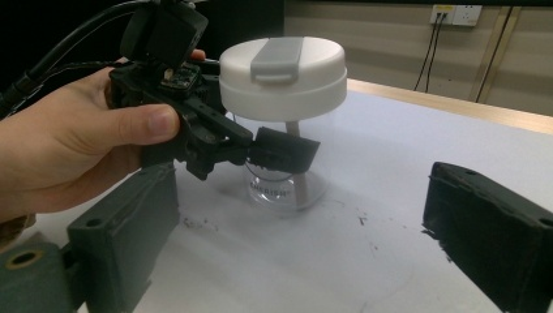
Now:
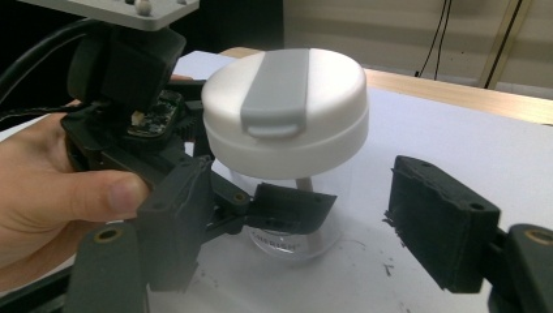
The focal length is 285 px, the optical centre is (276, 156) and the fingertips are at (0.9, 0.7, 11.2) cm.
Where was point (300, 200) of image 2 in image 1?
[291, 140]
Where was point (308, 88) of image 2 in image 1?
[301, 52]
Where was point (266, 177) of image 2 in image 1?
[266, 119]
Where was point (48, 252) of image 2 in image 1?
[85, 182]
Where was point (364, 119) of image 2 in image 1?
[343, 81]
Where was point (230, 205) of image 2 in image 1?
[237, 137]
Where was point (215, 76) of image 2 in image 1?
[230, 48]
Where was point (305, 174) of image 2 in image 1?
[295, 116]
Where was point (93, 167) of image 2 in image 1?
[134, 104]
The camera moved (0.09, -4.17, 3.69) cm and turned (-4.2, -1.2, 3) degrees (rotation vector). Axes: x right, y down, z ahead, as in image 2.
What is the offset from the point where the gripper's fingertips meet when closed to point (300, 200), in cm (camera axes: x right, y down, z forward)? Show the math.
Same point in image 1: (291, 140)
Lens distortion: small
Corrected for the turn = (291, 140) rotated by (4.2, 1.2, -3) degrees = (296, 118)
Disparity in y = 118 - 200 = -82 px
Pixels from centre = 118 - 156 = -38 px
Depth = (focal length · move down - pixels from centre · move ahead) / disparity = (285 · (-4.17) - (-38) · 3.69) / (-82) = (-1188.45 - (-140.22)) / (-82) = -1048.23 / (-82) = 12.8 cm
Right of the camera = (x - centre x) · depth / focal length = (300 - 276) · 12.8 / 285 = 1.1 cm
Down from the camera = (y - centre y) · depth / focal length = (200 - 156) · 12.8 / 285 = 2.0 cm
Offset = (right, down, depth) - fingertips = (1.1, 2.0, 12.8) - (0.9, 0.7, 11.2) = (0.2, 1.3, 1.6) cm
Between the fingers? maybe
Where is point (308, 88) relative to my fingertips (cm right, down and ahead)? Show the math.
Same point in image 1: (301, 52)
Lens distortion: small
Corrected for the turn = (301, 52) rotated by (4.2, 1.2, -3) degrees = (302, 26)
Disparity in y = 26 - 88 = -62 px
Pixels from centre = 26 - 156 = -130 px
Depth = (focal length · move down - pixels from centre · move ahead) / disparity = (285 · (-4.17) - (-130) · 3.69) / (-62) = (-1188.45 - (-479.7)) / (-62) = -708.75 / (-62) = 11.4 cm
Right of the camera = (x - centre x) · depth / focal length = (308 - 276) · 11.4 / 285 = 1.3 cm
Down from the camera = (y - centre y) · depth / focal length = (88 - 156) · 11.4 / 285 = -2.7 cm
Offset = (right, down, depth) - fingertips = (1.3, -2.7, 11.4) - (0.9, 0.7, 11.2) = (0.4, -3.4, 0.2) cm
Between the fingers? no
